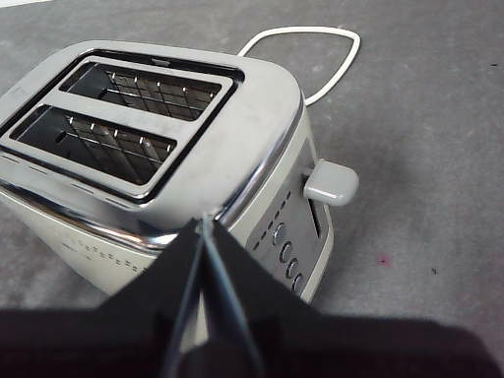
Query: If I pad the canvas so the toaster ends up centred, which side needs the extra padding, right or left?
Options: left | right
Result: left
Query: If you removed whichever of the grey button at [281, 230] or the toaster is further left in the image, which would remain?
Options: the toaster | the grey button
Result: the grey button
Query: Viewed upside down, would the toaster look lower in the photo than the grey button at [281, 230]?
Options: no | yes
Result: yes
Query: Once the picture is rotated 180 degrees, which would have the smaller top-origin y pixel value, the toaster or the grey button at [281, 230]?
Options: the toaster | the grey button
Result: the grey button
